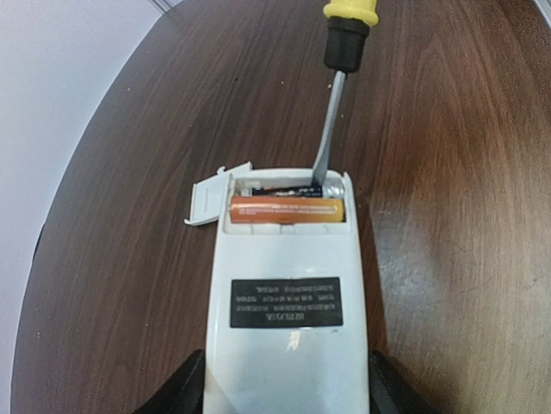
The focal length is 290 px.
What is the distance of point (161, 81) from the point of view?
13.30 inches

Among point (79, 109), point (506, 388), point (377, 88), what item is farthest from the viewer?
point (79, 109)

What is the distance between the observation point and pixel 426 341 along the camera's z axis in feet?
0.320

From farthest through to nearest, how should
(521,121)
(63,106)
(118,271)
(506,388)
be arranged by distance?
(63,106), (118,271), (521,121), (506,388)

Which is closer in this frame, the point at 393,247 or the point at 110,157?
the point at 393,247

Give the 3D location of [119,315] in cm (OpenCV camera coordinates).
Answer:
(-13.1, 8.0, 19.9)

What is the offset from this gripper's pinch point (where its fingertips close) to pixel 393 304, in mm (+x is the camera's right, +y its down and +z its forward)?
(45, -17, 17)

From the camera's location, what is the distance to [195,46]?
1.079 feet

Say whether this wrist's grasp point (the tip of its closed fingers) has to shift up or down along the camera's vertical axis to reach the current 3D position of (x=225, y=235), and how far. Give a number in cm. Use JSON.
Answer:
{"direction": "up", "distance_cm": 4.6}

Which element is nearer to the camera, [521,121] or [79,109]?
[521,121]

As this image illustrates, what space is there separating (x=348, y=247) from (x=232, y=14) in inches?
14.41

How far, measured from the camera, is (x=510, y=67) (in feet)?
0.375

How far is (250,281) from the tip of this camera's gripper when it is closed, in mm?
33

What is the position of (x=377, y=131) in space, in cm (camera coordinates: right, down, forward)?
(5.0, -4.5, 14.4)

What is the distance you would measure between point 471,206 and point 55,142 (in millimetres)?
662

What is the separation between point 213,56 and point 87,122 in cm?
40.6

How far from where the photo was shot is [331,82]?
17.5cm

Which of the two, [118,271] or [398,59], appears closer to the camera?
[398,59]

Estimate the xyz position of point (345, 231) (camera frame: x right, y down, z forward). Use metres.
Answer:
(0.023, 0.006, 0.105)

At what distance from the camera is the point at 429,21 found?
154 mm

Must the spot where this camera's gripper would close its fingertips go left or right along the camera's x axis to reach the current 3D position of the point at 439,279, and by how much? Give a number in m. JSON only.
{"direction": "right", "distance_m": 0.063}

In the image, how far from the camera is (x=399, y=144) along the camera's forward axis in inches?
5.33

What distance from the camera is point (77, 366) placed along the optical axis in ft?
0.689

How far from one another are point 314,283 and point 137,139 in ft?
0.961

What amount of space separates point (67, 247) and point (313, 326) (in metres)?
0.369

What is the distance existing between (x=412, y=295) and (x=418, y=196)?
0.044 m

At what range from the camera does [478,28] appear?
13.3 centimetres
